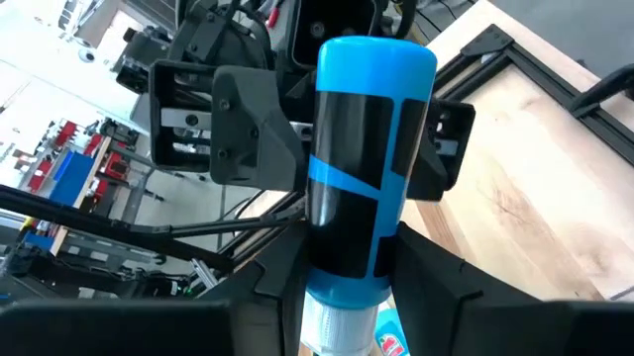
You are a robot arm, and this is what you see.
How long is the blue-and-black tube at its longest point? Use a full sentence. In real life, the blue-and-black tube is about 78 mm long.
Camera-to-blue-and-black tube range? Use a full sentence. In camera coordinates, the blue-and-black tube has a depth of 83 mm.
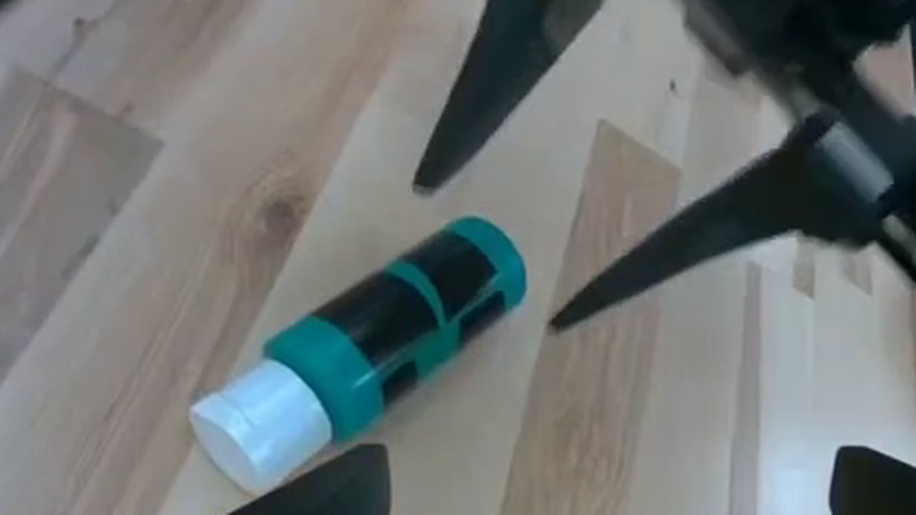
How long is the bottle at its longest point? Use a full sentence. In real life, the bottle is about 102 mm long.
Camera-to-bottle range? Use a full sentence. In camera coordinates, the bottle has a depth of 184 mm.
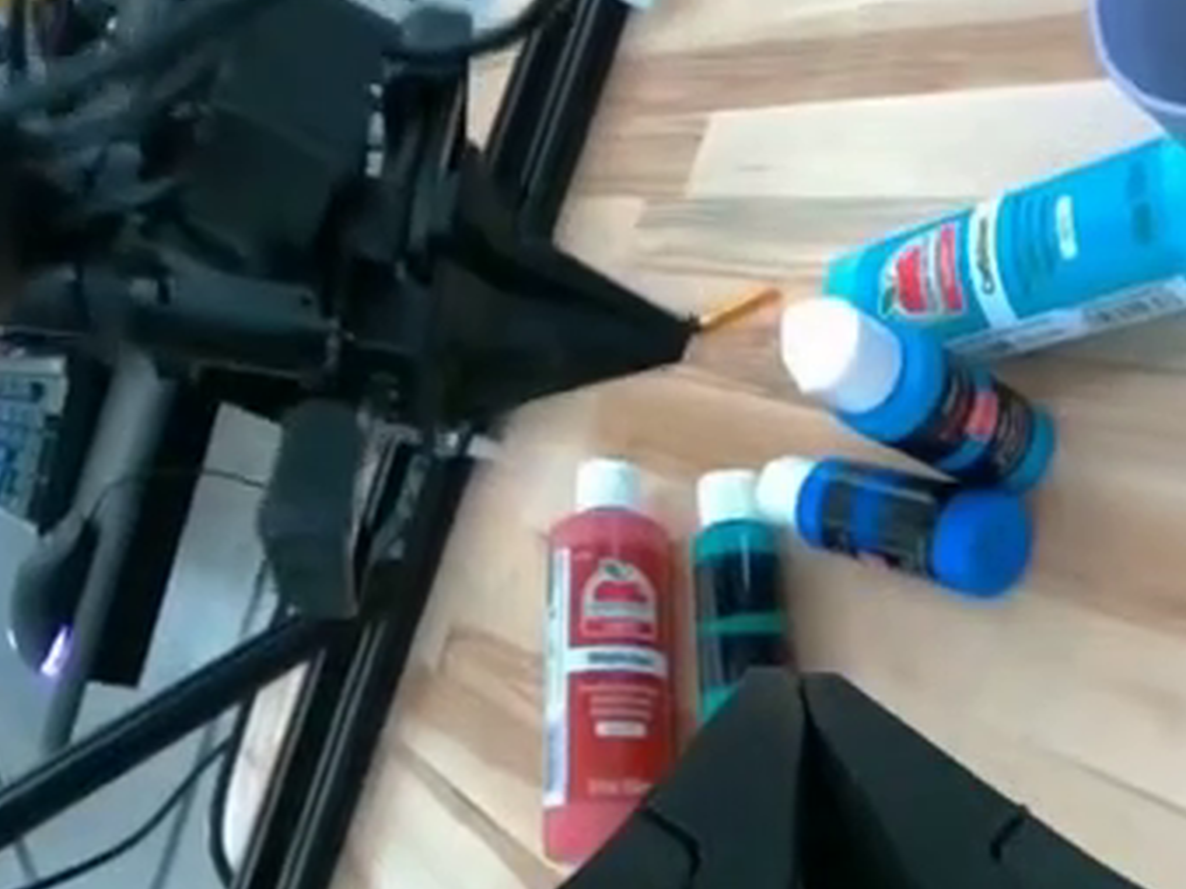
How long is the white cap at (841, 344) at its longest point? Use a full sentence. In real life, the white cap at (841, 344) is about 36 mm long.
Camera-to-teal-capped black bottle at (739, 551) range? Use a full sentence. In camera coordinates, the teal-capped black bottle at (739, 551) has a depth of 419 mm.
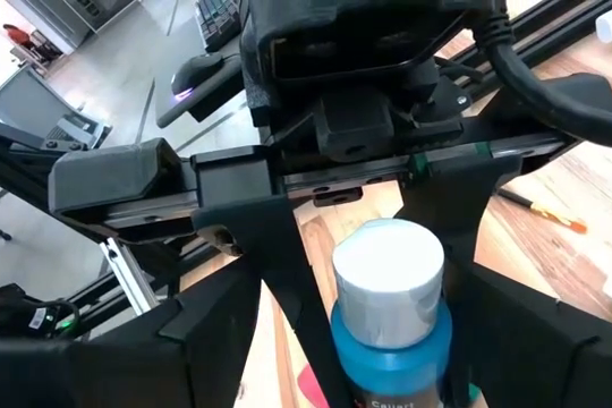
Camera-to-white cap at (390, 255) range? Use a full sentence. In camera coordinates, the white cap at (390, 255) has a depth of 88 mm.
